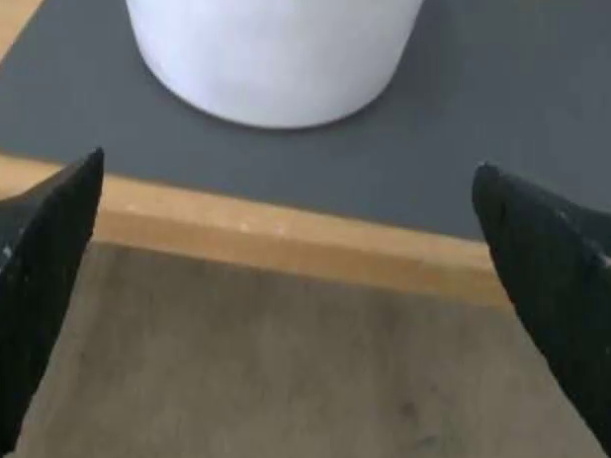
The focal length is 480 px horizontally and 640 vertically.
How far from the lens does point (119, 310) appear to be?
1.169 meters

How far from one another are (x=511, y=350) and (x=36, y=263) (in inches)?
50.39

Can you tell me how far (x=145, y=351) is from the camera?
112.4 cm

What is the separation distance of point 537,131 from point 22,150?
321 mm

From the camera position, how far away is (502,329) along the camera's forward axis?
1.261 meters

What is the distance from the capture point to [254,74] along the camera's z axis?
26.7 centimetres

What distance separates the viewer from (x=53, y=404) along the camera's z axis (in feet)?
3.372

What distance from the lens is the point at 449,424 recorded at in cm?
110.6

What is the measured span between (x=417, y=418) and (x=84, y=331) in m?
0.782

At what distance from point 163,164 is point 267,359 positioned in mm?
909

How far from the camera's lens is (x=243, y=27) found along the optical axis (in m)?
0.246

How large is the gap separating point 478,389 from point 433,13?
35.71 inches

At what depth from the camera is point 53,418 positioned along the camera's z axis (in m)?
1.014

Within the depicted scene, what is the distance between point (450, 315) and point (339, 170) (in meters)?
1.044

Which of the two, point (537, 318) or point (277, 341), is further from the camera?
point (277, 341)

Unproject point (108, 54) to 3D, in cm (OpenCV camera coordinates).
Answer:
(-13.5, -8.9, 31.1)

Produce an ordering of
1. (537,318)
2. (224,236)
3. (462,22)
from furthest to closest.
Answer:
(462,22), (224,236), (537,318)

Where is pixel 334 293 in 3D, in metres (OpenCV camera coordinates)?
(0.068, 0.121, 1.249)

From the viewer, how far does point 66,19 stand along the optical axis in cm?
32.5

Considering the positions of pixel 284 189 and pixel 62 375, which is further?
pixel 62 375

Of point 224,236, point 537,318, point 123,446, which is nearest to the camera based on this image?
point 537,318

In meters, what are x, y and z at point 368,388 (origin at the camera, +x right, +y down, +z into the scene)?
(0.135, 0.266, 1.129)

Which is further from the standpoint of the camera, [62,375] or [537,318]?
[62,375]
